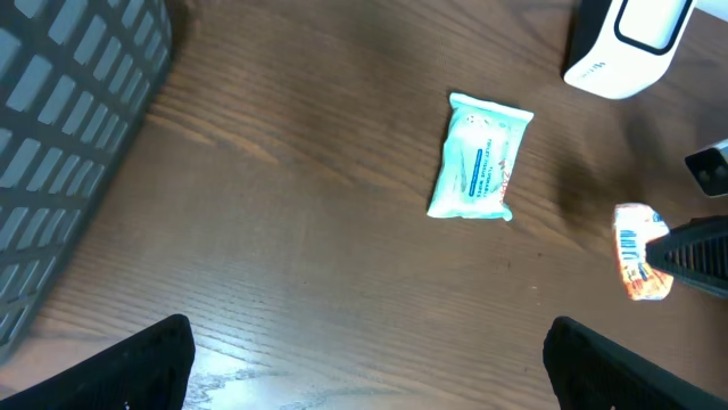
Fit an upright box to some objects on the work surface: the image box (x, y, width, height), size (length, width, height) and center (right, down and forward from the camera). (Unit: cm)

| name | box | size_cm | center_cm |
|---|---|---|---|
| light blue packet | [428, 93, 105, 128] | [12.4, 8.1, 3.7] | [11.6, -4.4, 37.6] |

